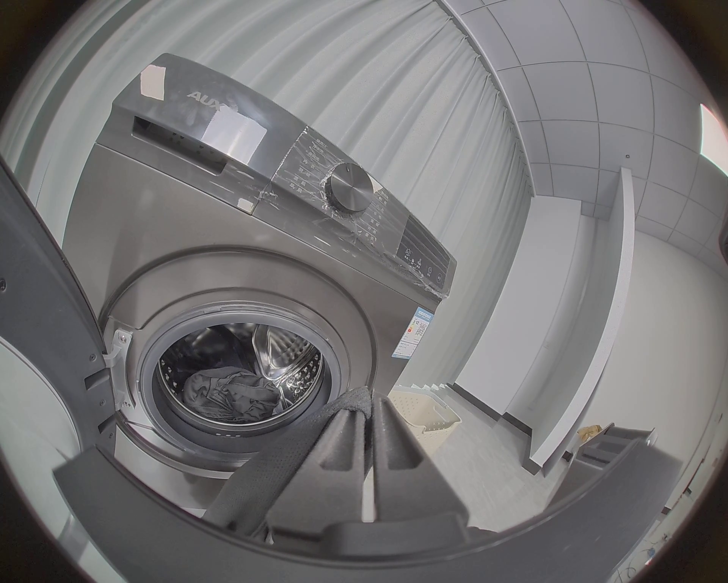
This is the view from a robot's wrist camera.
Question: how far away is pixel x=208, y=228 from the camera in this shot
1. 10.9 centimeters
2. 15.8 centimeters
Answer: 2

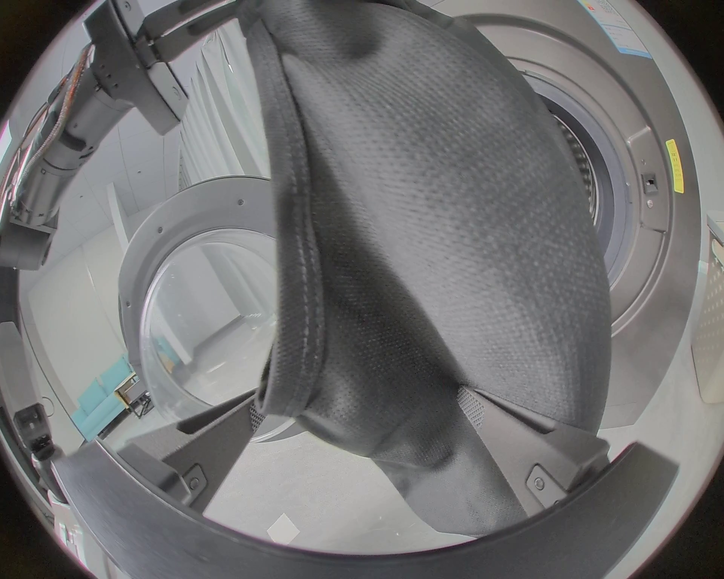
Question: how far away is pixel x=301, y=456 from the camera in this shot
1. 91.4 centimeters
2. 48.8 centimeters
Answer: 2

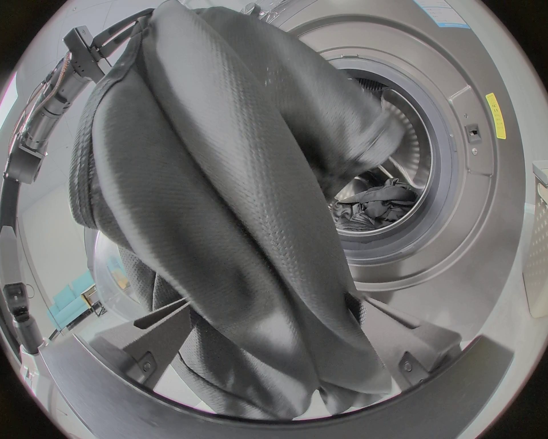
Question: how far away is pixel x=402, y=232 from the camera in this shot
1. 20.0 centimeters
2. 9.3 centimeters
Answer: 1

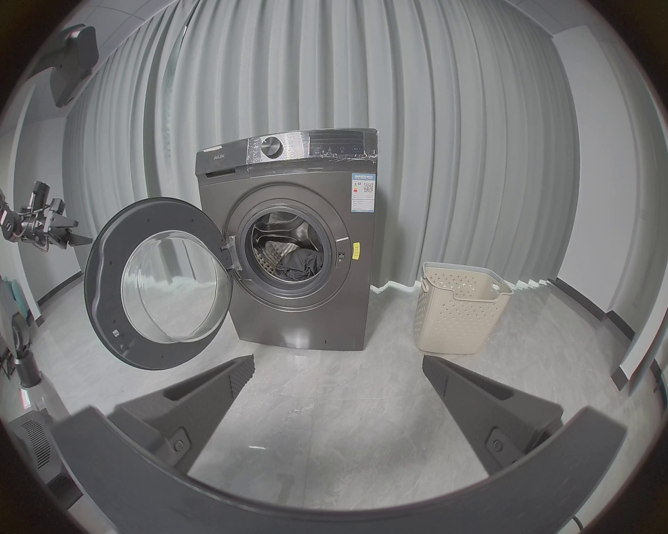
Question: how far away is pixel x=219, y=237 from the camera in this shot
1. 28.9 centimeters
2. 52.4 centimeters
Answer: 2

